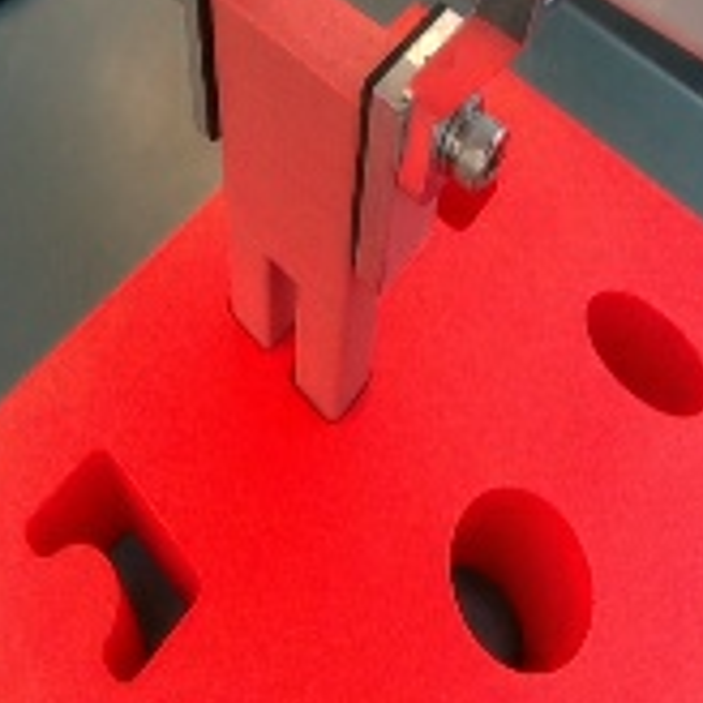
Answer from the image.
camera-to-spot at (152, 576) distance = 0.20 meters
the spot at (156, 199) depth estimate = 0.26 meters
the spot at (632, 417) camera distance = 0.20 meters
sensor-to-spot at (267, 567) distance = 0.17 meters
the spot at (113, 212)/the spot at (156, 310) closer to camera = The spot at (156, 310)
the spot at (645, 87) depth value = 0.32 meters
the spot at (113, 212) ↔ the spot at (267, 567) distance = 0.14 meters
